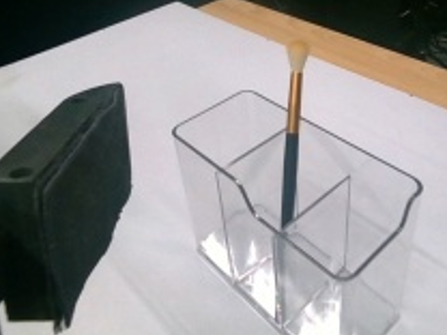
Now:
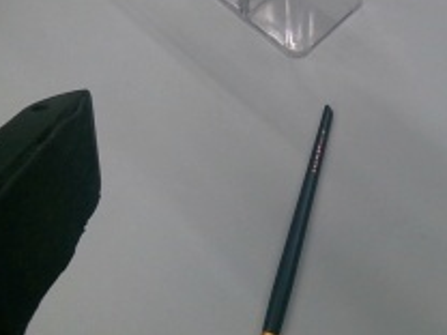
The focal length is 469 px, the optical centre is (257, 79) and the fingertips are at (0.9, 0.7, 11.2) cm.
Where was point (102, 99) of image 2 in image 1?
out of view
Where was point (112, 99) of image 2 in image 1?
out of view
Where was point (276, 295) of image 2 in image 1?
out of view
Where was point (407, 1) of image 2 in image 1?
[445, 312]
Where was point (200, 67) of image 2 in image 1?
out of view
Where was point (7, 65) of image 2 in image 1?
out of view
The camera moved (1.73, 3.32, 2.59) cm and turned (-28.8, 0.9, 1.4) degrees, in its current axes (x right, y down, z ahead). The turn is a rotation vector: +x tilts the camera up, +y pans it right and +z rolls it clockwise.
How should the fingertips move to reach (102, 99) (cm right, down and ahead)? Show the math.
Same point in image 1: out of view, so can't triangulate
Estimated depth ~ 25.9 cm
Right of the camera = (x - centre x) * depth / focal length = (102 - 257) * 25.9 / 469 = -8.6 cm
Down from the camera = (y - centre y) * depth / focal length = (99 - 79) * 25.9 / 469 = 1.1 cm
Offset = (right, down, depth) - fingertips = (-8.6, 1.1, 25.9) - (0.9, 0.7, 11.2) = (-9.5, 0.4, 14.7) cm
Between the fingers? no
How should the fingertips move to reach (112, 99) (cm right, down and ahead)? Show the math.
Same point in image 1: out of view, so can't triangulate
Estimated depth ~ 25.8 cm
Right of the camera = (x - centre x) * depth / focal length = (112 - 257) * 25.8 / 469 = -8.0 cm
Down from the camera = (y - centre y) * depth / focal length = (99 - 79) * 25.8 / 469 = 1.1 cm
Offset = (right, down, depth) - fingertips = (-8.0, 1.1, 25.8) - (0.9, 0.7, 11.2) = (-8.9, 0.4, 14.6) cm
Between the fingers? no
